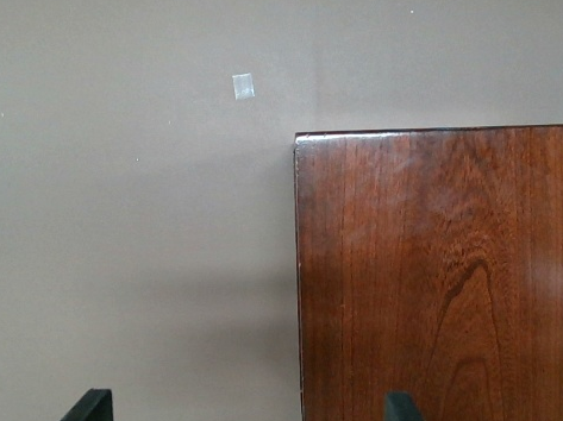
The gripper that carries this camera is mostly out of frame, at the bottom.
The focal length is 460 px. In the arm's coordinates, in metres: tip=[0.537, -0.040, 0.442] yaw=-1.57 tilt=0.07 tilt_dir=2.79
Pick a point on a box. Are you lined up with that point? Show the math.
Box: at (446, 295)
Going straight down, the gripper lands at: (278, 223)
Offset right in the picture ≈ 0.152 m
Offset up in the picture ≈ -0.036 m
Picture right, in the arm's axes = (cos(yaw), sin(yaw)) = (cos(-1.57), sin(-1.57)) = (0.001, -1.000)
Picture up, in the arm's axes = (-sin(yaw), cos(yaw)) = (1.000, 0.001)
Move = offset right × picture right + offset up × picture up = 0.152 × (0.001, -1.000) + (-0.036) × (1.000, 0.001) = (-0.036, -0.152) m
Goal = tip + move = (0.537, -0.040) + (-0.036, -0.152) = (0.501, -0.192) m
Length of the move = √((-0.036)² + (-0.152)²) = 0.156 m
Lined up (within 0.02 m)? 0.156 ≥ 0.02, so no
